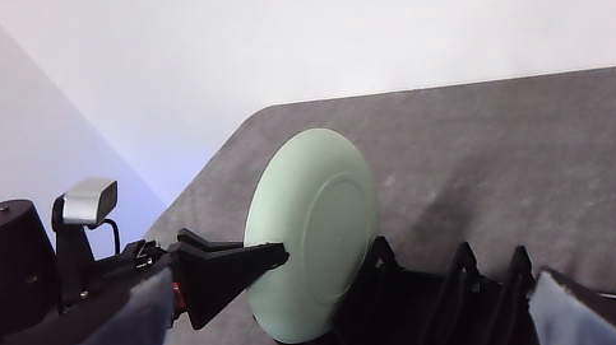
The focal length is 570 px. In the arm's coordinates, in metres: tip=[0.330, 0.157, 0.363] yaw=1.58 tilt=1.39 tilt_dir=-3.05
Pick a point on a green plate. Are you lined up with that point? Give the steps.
Green plate: at (311, 233)
Where the gripper would land, going straight down: below the image
Offset right in the image ≈ -0.112 m
Offset up in the image ≈ 0.269 m
Image right, in the arm's axes = (cos(yaw), sin(yaw)) = (cos(1.58), sin(1.58)) = (-0.009, 1.000)
Image up, in the arm's axes = (-sin(yaw), cos(yaw)) = (-1.000, -0.009)
Move = offset right × image right + offset up × image up = -0.112 × (-0.009, 1.000) + 0.269 × (-1.000, -0.009) = (-0.268, -0.114) m
Target = tip + move = (0.330, 0.157) + (-0.268, -0.114) = (0.062, 0.043) m
Length of the move = √((-0.268)² + (-0.114)²) = 0.291 m
Lined up (within 0.02 m)? 0.291 ≥ 0.02, so no
